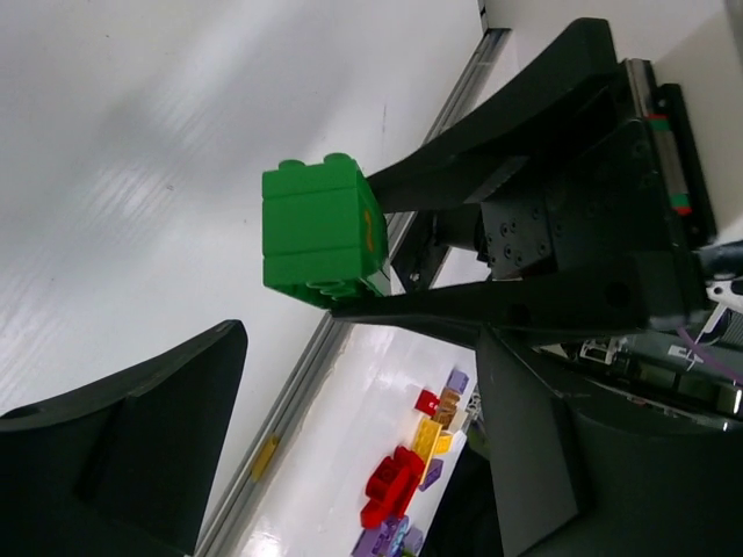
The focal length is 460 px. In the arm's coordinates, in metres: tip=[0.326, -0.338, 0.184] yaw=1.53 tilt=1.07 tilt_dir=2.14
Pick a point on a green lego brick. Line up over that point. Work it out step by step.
Green lego brick: pixel (323, 219)
Going straight down, the gripper lands at: (95, 249)
Gap right in the image ≈ 0.000 m
Gap up in the image ≈ 0.037 m
Image right, in the arm's axes = (cos(yaw), sin(yaw)) = (cos(1.53), sin(1.53)) = (0.041, 0.999)
Image up, in the arm's axes = (-sin(yaw), cos(yaw)) = (-0.999, 0.041)
Move = gap right × image right + gap up × image up = 0.000 × (0.041, 0.999) + 0.037 × (-0.999, 0.041) = (-0.037, 0.002) m
Goal = tip + move = (0.326, -0.338) + (-0.037, 0.002) = (0.289, -0.336) m
Distance to move = √((-0.037)² + 0.002²) = 0.037 m
Lined up already (within 0.02 m)? 0.037 ≥ 0.02, so no
